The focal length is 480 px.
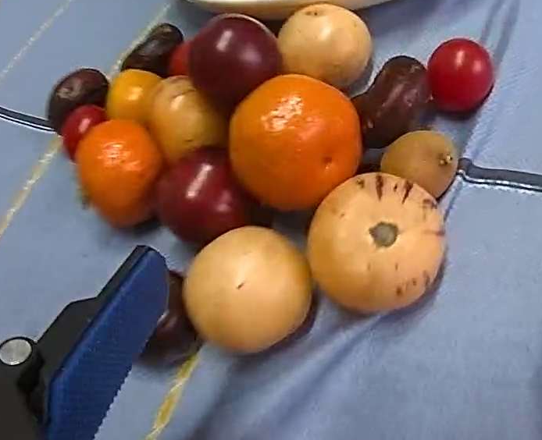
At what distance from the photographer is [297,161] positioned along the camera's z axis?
160 millimetres

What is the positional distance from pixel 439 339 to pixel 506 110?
105 millimetres

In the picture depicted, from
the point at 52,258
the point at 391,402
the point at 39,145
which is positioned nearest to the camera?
the point at 391,402

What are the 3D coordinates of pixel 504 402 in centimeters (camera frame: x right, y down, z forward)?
(7.0, 6.2, 13.3)

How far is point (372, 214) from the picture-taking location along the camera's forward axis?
15.1 cm

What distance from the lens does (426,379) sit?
147mm

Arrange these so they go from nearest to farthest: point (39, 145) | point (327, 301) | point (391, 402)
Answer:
point (391, 402) → point (327, 301) → point (39, 145)

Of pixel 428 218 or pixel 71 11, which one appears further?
pixel 71 11

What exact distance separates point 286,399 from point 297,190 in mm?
73

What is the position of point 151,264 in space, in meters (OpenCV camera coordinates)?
(-0.029, 0.011, 0.113)

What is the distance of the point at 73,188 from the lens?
0.840ft

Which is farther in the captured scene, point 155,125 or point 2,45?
point 2,45

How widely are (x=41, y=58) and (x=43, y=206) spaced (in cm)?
17.3

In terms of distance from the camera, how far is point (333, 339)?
165mm

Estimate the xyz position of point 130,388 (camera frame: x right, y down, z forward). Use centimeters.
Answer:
(-5.8, 7.0, 18.2)

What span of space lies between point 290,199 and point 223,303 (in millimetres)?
43

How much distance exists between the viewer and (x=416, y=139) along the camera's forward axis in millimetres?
169

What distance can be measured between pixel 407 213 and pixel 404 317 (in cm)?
3.9

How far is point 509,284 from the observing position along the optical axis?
0.497ft

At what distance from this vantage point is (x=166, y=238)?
21.5 centimetres

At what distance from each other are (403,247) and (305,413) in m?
0.07

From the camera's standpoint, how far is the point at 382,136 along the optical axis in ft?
0.59

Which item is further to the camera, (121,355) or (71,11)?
(71,11)
